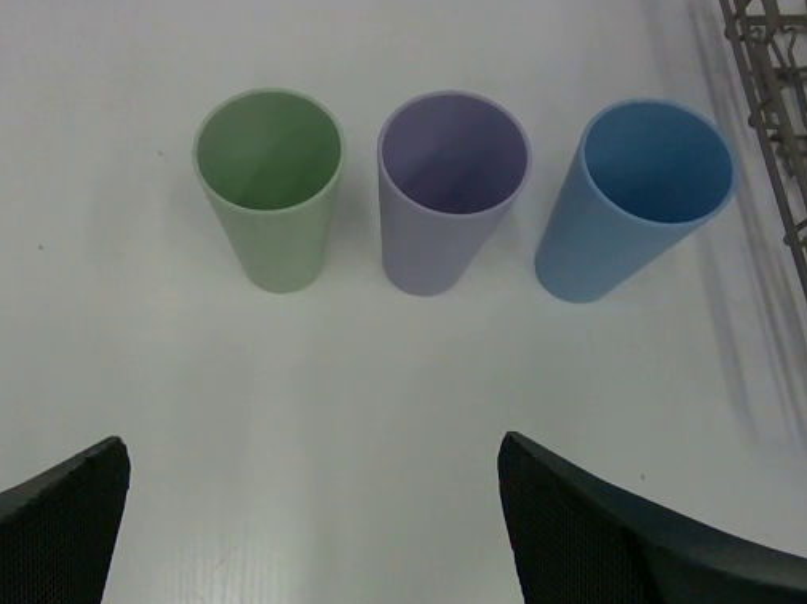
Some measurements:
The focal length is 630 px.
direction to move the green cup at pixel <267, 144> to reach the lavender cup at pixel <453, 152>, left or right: right
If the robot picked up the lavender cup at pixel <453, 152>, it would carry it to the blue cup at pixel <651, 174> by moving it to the right in the frame.
